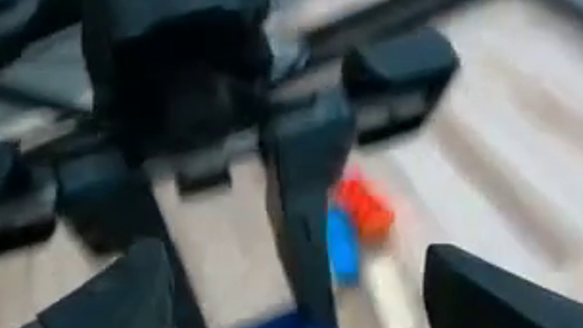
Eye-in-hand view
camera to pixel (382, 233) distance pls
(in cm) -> Looks like 57.1 centimeters.
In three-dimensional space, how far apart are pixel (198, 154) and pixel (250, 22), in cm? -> I'd say 5.5 centimeters.
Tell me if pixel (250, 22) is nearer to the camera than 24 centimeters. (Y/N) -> Y
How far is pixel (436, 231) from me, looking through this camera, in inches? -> Pixel (436, 231) sits about 22.3 inches away.
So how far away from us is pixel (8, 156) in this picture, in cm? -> Approximately 19.1 centimeters.
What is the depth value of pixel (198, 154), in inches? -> About 8.6 inches from the camera.
